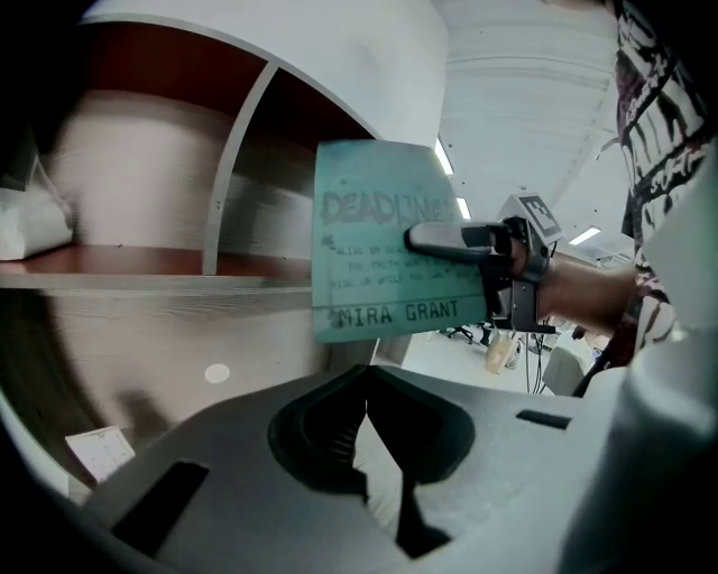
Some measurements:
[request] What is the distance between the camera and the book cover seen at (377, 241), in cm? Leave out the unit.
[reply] 15.1
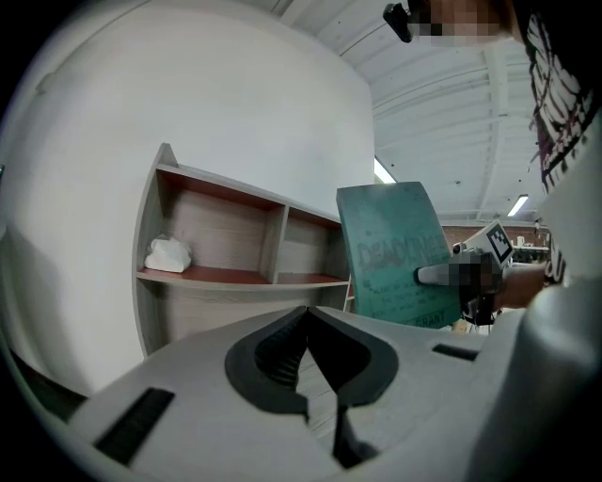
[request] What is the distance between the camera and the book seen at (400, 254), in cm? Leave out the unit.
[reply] 18.2
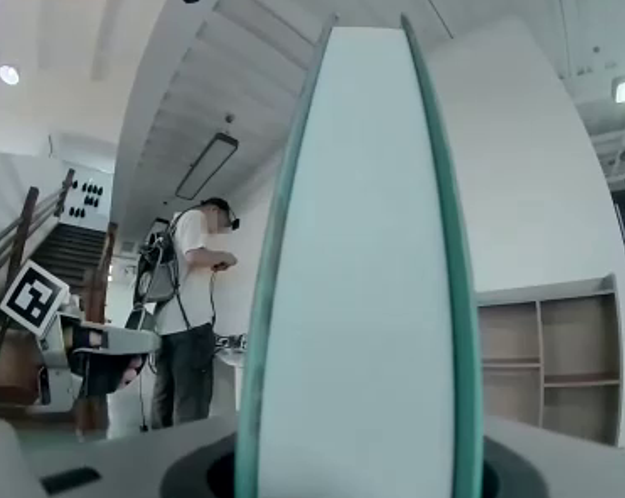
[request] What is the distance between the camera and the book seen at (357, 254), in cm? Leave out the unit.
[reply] 7.1
